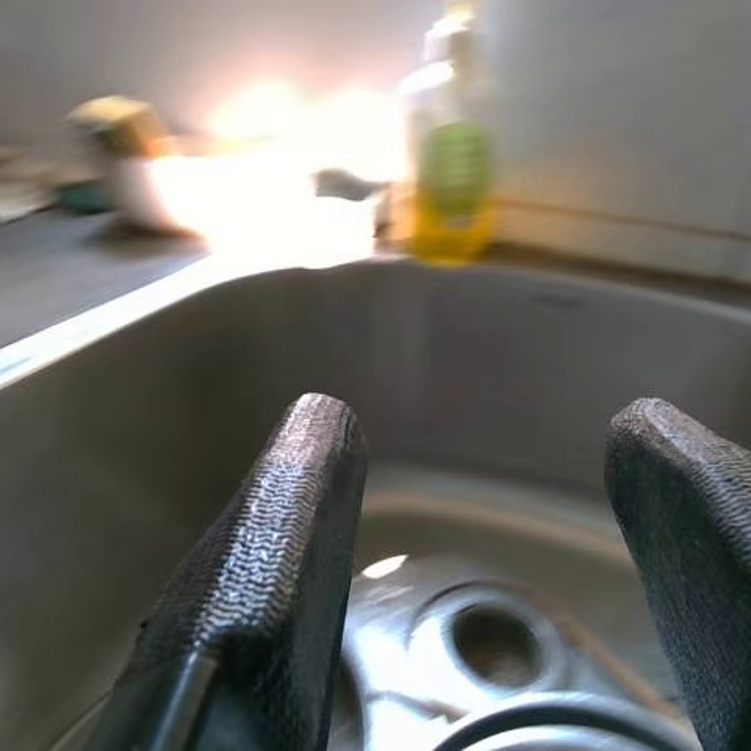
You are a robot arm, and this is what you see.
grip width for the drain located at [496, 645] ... 0.056 m
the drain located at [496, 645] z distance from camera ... 0.419 m
